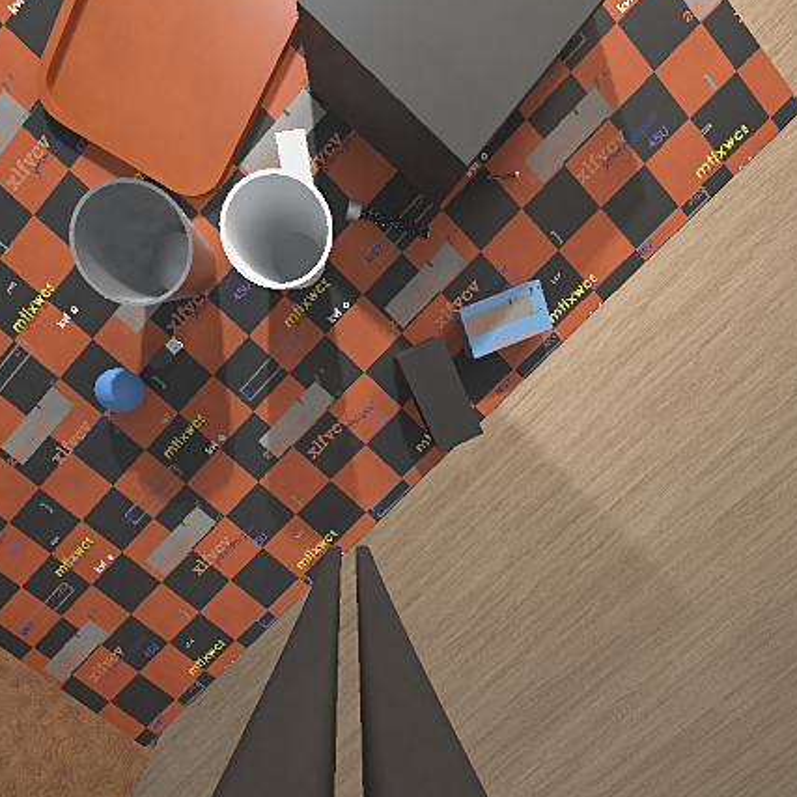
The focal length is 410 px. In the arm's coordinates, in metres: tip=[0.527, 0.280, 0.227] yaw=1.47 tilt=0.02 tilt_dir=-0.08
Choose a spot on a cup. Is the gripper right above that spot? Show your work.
Cup: at (277, 228)
Spot straight below the gripper: (348, 400)
Error right in the picture ≈ -0.060 m
Error up in the picture ≈ 0.154 m
Picture right, in the arm's axes = (cos(yaw), sin(yaw)) = (cos(1.47), sin(1.47)) = (0.101, 0.995)
Picture up, in the arm's axes = (-sin(yaw), cos(yaw)) = (-0.995, 0.101)
Move = error right × picture right + error up × picture up = -0.060 × (0.101, 0.995) + 0.154 × (-0.995, 0.101) = (-0.159, -0.044) m
Target = tip + move = (0.527, 0.280) + (-0.159, -0.044) = (0.368, 0.236) m
Distance to move = √((-0.159)² + (-0.044)²) = 0.165 m
Lined up (within 0.02 m)? 0.165 ≥ 0.02, so no
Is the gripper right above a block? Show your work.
Block: at (437, 392)
Spot straight below the gripper: (348, 400)
Error right in the picture ≈ 0.079 m
Error up in the picture ≈ 0.014 m
Picture right, in the arm's axes = (cos(yaw), sin(yaw)) = (cos(1.47), sin(1.47)) = (0.101, 0.995)
Picture up, in the arm's axes = (-sin(yaw), cos(yaw)) = (-0.995, 0.101)
Move = error right × picture right + error up × picture up = 0.079 × (0.101, 0.995) + 0.014 × (-0.995, 0.101) = (-0.006, 0.080) m
Target = tip + move = (0.527, 0.280) + (-0.006, 0.080) = (0.521, 0.360) m
Distance to move = √((-0.006)² + 0.080²) = 0.080 m
Lined up (within 0.02 m)? 0.080 ≥ 0.02, so no
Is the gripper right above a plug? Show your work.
Plug: at (167, 353)
Spot straight below the gripper: (348, 400)
Error right in the picture ≈ -0.169 m
Error up in the picture ≈ 0.047 m
Picture right, in the arm's axes = (cos(yaw), sin(yaw)) = (cos(1.47), sin(1.47)) = (0.101, 0.995)
Picture up, in the arm's axes = (-sin(yaw), cos(yaw)) = (-0.995, 0.101)
Move = error right × picture right + error up × picture up = -0.169 × (0.101, 0.995) + 0.047 × (-0.995, 0.101) = (-0.064, -0.163) m
Target = tip + move = (0.527, 0.280) + (-0.064, -0.163) = (0.463, 0.117) m
Distance to move = √((-0.064)² + (-0.163)²) = 0.175 m
Lined up (within 0.02 m)? 0.175 ≥ 0.02, so no
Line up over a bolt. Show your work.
Bolt: at (385, 219)
Spot straight below the gripper: (348, 400)
Error right in the picture ≈ 0.034 m
Error up in the picture ≈ 0.165 m
Picture right, in the arm's axes = (cos(yaw), sin(yaw)) = (cos(1.47), sin(1.47)) = (0.101, 0.995)
Picture up, in the arm's axes = (-sin(yaw), cos(yaw)) = (-0.995, 0.101)
Move = error right × picture right + error up × picture up = 0.034 × (0.101, 0.995) + 0.165 × (-0.995, 0.101) = (-0.161, 0.050) m
Target = tip + move = (0.527, 0.280) + (-0.161, 0.050) = (0.366, 0.330) m
Distance to move = √((-0.161)² + 0.050²) = 0.169 m
Lined up to begin with (within 0.02 m)? 0.169 ≥ 0.02, so no
